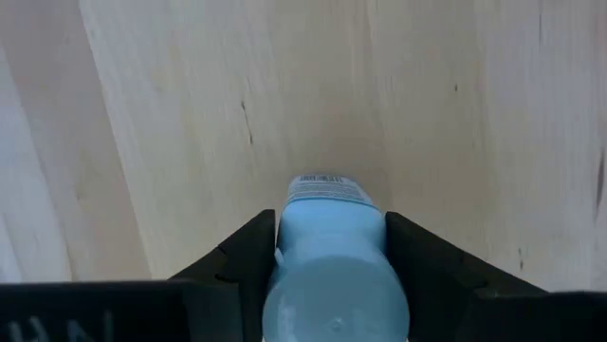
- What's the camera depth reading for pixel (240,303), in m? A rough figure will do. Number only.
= 0.06
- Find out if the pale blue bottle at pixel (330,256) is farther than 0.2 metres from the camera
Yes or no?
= no
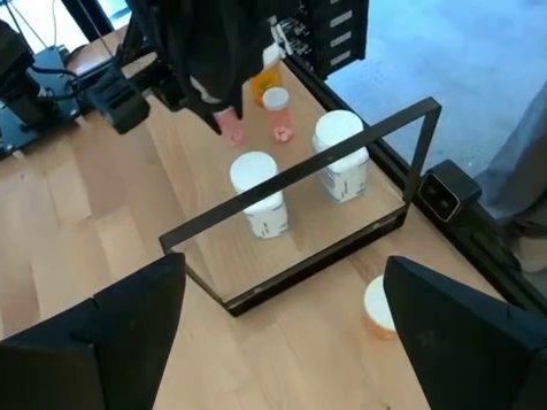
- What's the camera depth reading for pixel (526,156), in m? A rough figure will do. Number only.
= 0.86
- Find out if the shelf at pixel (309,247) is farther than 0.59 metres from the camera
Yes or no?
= no
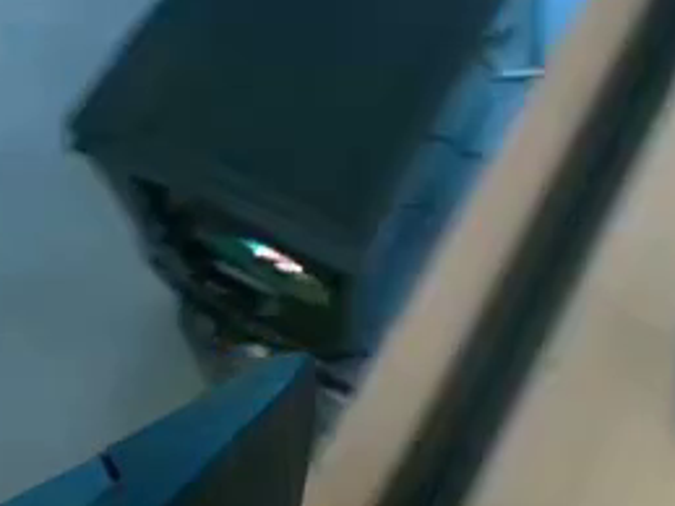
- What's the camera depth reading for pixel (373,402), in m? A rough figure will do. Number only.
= 0.22
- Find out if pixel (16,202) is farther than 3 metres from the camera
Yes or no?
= no
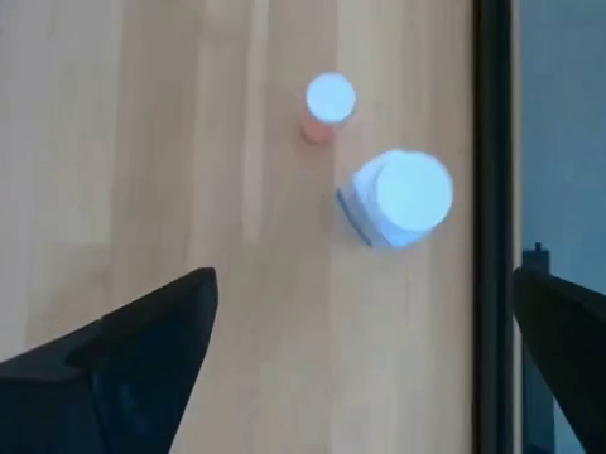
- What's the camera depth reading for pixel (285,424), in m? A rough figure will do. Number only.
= 0.27
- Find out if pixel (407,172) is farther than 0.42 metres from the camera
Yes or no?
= no
